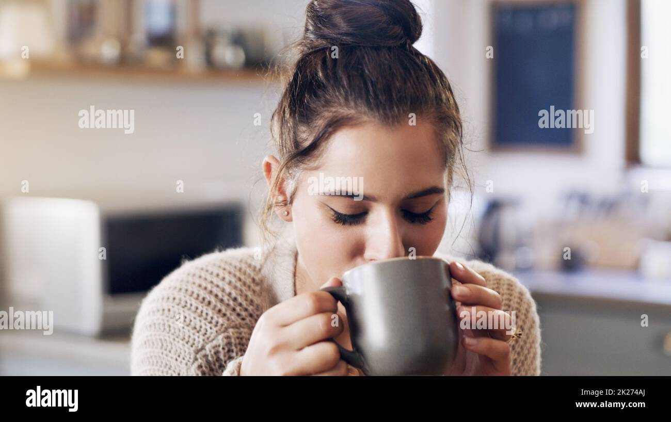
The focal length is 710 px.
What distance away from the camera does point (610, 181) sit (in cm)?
222

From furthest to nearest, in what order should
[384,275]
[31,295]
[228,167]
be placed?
[228,167] > [31,295] > [384,275]

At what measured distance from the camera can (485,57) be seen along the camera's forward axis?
95.7 inches

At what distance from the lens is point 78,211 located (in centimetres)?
138

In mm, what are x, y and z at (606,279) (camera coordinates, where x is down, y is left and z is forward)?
(188, -741, 1936)

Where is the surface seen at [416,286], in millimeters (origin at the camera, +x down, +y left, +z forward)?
(51, -55, 481)

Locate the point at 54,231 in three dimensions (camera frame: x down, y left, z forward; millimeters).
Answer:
(40, 551, 1388)

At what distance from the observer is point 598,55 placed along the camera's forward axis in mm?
2232

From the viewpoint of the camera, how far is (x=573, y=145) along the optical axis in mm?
2289

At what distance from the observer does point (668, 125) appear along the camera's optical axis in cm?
183

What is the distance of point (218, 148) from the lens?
6.81 ft

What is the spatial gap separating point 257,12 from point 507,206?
3.14 feet

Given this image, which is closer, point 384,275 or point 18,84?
point 384,275

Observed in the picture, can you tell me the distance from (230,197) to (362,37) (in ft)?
3.51

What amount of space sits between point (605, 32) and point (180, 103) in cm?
133

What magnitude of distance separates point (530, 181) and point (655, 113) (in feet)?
1.72

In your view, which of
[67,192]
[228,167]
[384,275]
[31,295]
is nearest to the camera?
[384,275]

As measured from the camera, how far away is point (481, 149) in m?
0.80

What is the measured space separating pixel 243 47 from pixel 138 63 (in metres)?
0.32

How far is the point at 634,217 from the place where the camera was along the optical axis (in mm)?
2107

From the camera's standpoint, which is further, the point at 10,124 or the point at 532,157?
the point at 532,157

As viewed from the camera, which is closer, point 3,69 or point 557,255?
point 3,69

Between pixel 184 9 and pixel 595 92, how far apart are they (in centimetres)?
128
